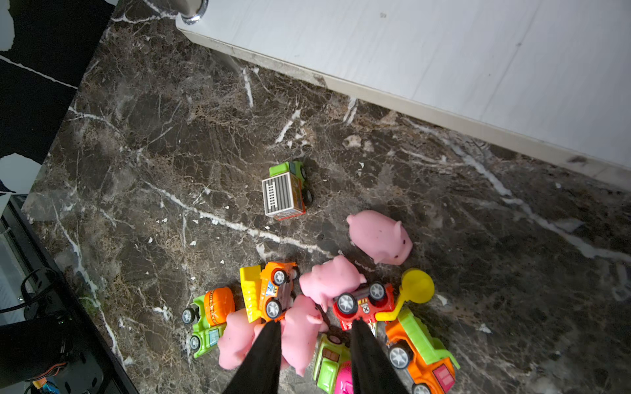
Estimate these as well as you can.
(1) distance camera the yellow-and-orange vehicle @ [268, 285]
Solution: 0.181 metres
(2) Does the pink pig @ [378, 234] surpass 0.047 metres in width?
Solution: no
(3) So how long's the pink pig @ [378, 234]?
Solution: 0.046 metres
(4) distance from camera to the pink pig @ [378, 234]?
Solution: 0.159 metres
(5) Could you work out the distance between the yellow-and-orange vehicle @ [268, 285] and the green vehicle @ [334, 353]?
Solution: 0.068 metres
